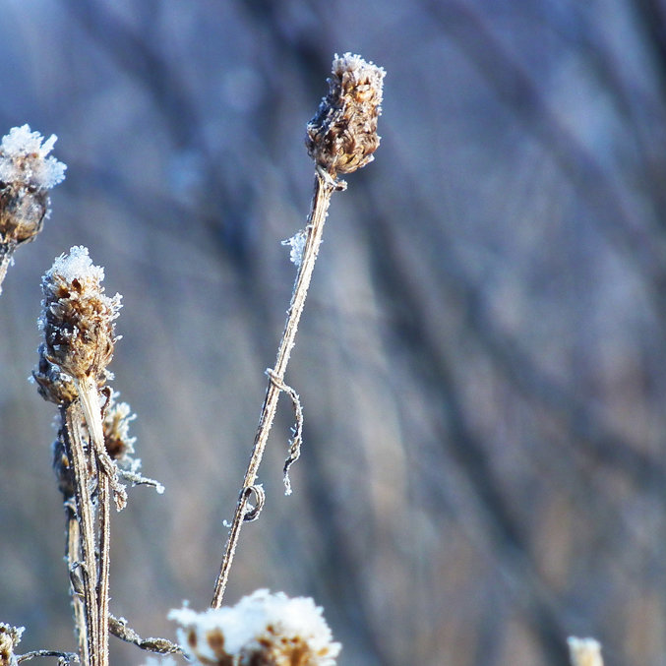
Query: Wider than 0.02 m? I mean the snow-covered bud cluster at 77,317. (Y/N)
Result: N
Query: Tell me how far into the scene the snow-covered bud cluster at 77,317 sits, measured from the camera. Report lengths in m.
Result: ~0.105 m
